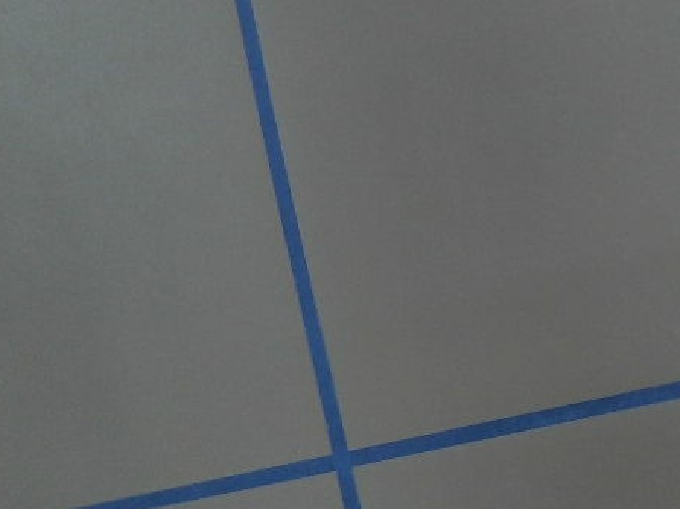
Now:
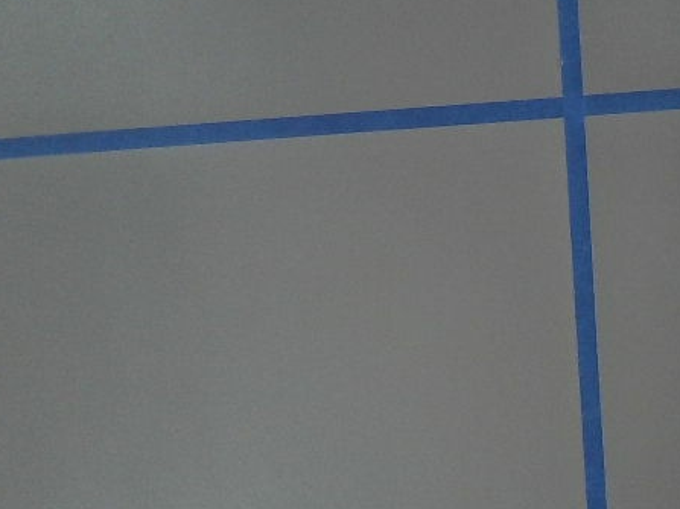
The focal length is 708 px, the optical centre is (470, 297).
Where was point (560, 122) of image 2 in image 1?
[333, 475]
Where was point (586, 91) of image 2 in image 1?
[350, 447]
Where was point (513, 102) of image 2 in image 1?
[298, 461]
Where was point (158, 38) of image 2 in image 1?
[24, 446]
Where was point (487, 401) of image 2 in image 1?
out of view
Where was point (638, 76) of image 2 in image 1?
[393, 427]
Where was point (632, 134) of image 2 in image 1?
[395, 474]
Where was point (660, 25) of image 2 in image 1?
[404, 384]
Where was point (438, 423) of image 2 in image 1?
out of view
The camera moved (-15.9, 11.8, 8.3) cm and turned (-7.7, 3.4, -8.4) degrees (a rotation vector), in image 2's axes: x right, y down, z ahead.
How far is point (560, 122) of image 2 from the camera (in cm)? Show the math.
Match in image 1: (333, 475)
Lens distortion: small
With the camera's turn undone = (333, 475) rotated by (7.7, -3.4, 8.4) degrees = (275, 354)
Disparity in x = 275 - 560 = -285 px
Pixels from centre = 275 - 470 = -195 px
Depth = (focal length × move right - pixels from centre × move ahead) / disparity = (708 × (-15.9) - (-195) × 8.3) / (-285) = (-11257.2 - (-1618.5)) / (-285) = -9638.7 / (-285) = 33.8 cm
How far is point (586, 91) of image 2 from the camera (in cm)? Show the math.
Match in image 1: (350, 447)
Lens distortion: small
With the camera's turn undone = (350, 447) rotated by (7.7, -3.4, 8.4) degrees = (295, 329)
Disparity in x = 295 - 586 = -291 px
Pixels from centre = 295 - 470 = -175 px
Depth = (focal length × move right - pixels from centre × move ahead) / disparity = (708 × (-15.9) - (-175) × 8.3) / (-291) = (-11257.2 - (-1452.5)) / (-291) = -9804.7 / (-291) = 33.7 cm
